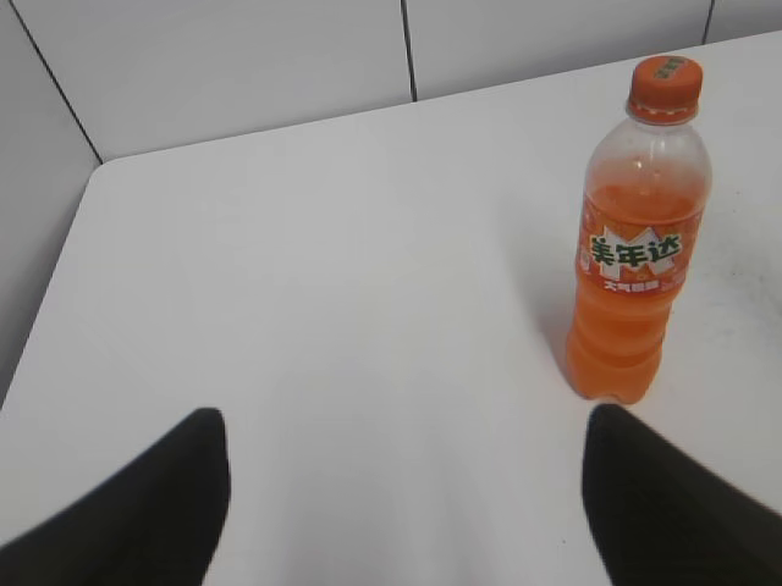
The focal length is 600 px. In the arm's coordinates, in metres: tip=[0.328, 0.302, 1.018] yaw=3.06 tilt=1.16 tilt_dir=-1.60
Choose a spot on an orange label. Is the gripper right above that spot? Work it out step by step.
Orange label: at (628, 259)
Where the gripper would land: below the picture
Error right in the picture ≈ 0.103 m
Error up in the picture ≈ 0.165 m
Picture right, in the arm's axes = (cos(yaw), sin(yaw)) = (cos(3.06), sin(3.06)) = (-0.997, 0.082)
Picture up, in the arm's axes = (-sin(yaw), cos(yaw)) = (-0.082, -0.997)
Move = error right × picture right + error up × picture up = 0.103 × (-0.997, 0.082) + 0.165 × (-0.082, -0.997) = (-0.116, -0.156) m
Goal = tip + move = (0.328, 0.302) + (-0.116, -0.156) = (0.212, 0.146) m
Length of the move = √((-0.116)² + (-0.156)²) = 0.194 m
Lined up (within 0.02 m)? 0.194 ≥ 0.02, so no
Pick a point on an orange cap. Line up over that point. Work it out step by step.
Orange cap: at (666, 79)
Where the gripper would land: below the picture
Error right in the picture ≈ 0.109 m
Error up in the picture ≈ 0.183 m
Picture right, in the arm's axes = (cos(yaw), sin(yaw)) = (cos(3.06), sin(3.06)) = (-0.997, 0.082)
Picture up, in the arm's axes = (-sin(yaw), cos(yaw)) = (-0.082, -0.997)
Move = error right × picture right + error up × picture up = 0.109 × (-0.997, 0.082) + 0.183 × (-0.082, -0.997) = (-0.124, -0.174) m
Goal = tip + move = (0.328, 0.302) + (-0.124, -0.174) = (0.204, 0.128) m
Length of the move = √((-0.124)² + (-0.174)²) = 0.214 m
Lined up before the move (within 0.02 m)? 0.214 ≥ 0.02, so no
